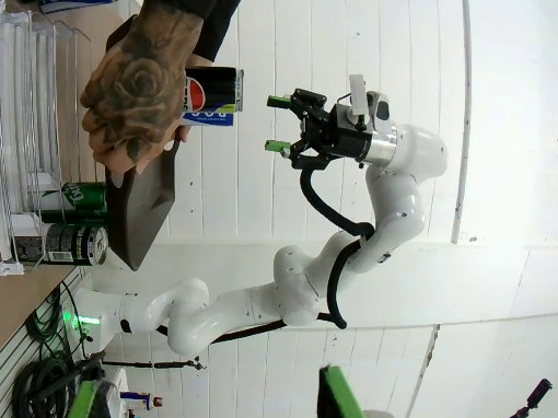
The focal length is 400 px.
the can at column 73, row 244 distance to camera = 50.5 centimetres
the can at column 73, row 244 measured width = 5.5 centimetres
